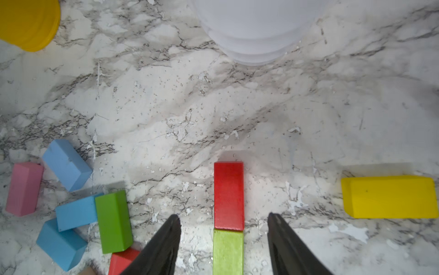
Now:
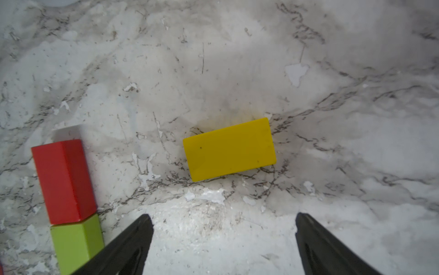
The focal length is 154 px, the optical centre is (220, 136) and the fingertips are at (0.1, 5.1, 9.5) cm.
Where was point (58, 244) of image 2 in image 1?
[216, 246]
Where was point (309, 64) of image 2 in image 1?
out of view
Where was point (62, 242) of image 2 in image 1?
[221, 245]
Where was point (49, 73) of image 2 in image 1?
[228, 108]
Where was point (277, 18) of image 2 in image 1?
[432, 99]
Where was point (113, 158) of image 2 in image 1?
[267, 182]
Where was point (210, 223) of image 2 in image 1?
[350, 258]
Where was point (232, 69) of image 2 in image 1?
[387, 131]
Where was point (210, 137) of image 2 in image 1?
[377, 184]
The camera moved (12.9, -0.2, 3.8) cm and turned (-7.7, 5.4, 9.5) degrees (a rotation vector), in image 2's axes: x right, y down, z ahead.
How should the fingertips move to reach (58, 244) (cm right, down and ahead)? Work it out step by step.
Match in image 1: (216, 246)
Lens distortion: small
Corrected for the turn = (216, 246) rotated by (7.7, -5.4, -9.5) degrees = (218, 218)
Parallax in x = 218 - 58 = 160 px
Pixels from centre = 218 - 220 = -2 px
Depth = (focal length * move right - pixels from centre * move ahead) / parallax = (154 * 12.9 - (-2) * 3.8) / 160 = (1986.6 - (-7.6)) / 160 = 1994.2 / 160 = 12.5 cm
Right of the camera ≈ -13.2 cm
Down from the camera ≈ 8.2 cm
Offset = (right, down, depth) - fingertips = (-13.2, 8.2, 12.5) - (0.1, 5.1, 9.5) = (-13.3, 3.1, 3.0) cm
Between the fingers? no
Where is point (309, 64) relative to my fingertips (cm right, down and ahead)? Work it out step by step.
Match in image 1: out of view, so can't triangulate
Estimated depth ≈ 11.1 cm
Right of the camera ≈ 6.4 cm
Down from the camera ≈ -4.8 cm
Offset = (right, down, depth) - fingertips = (6.4, -4.8, 11.1) - (0.1, 5.1, 9.5) = (6.3, -9.9, 1.6) cm
Between the fingers? no
